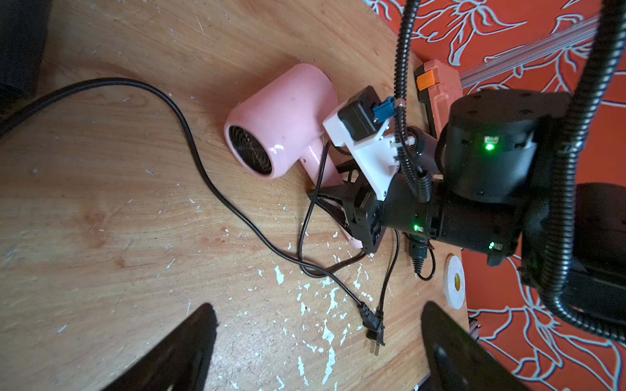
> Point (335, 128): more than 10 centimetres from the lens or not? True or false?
True.
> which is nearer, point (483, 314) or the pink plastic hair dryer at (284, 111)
The pink plastic hair dryer at (284, 111).
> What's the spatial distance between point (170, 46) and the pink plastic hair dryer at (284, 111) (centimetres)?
12.3 centimetres.
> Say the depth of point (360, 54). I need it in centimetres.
41.7 centimetres.
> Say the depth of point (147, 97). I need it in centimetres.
18.9 centimetres.
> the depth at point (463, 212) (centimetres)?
18.4 centimetres.
